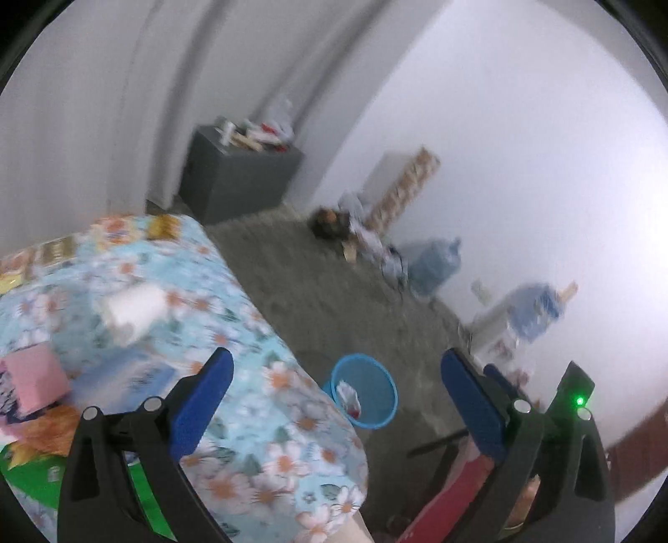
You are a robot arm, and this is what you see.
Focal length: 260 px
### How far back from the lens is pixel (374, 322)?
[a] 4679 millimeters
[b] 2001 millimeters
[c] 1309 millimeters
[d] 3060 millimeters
c

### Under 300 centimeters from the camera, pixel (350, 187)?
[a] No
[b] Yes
b

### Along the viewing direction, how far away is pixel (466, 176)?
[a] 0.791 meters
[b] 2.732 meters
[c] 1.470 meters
c

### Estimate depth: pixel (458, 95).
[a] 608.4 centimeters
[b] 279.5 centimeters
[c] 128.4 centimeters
c

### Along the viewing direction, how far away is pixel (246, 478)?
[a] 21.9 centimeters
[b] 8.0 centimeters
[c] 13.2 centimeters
a

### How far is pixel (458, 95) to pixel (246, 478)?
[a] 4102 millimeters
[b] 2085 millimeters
b

